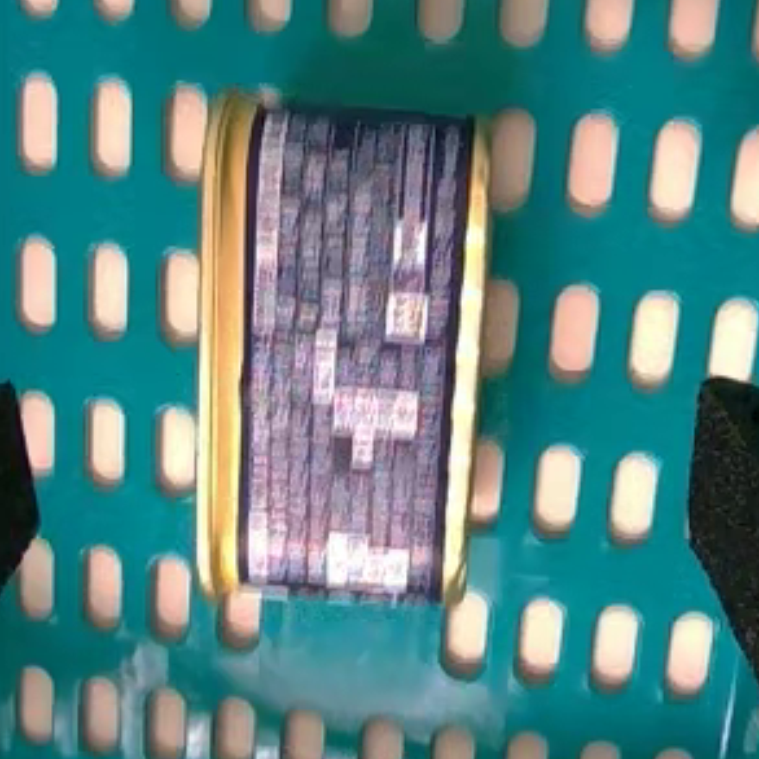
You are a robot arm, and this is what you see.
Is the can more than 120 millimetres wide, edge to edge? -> No.
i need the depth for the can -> 185 millimetres.
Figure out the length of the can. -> 91 millimetres.
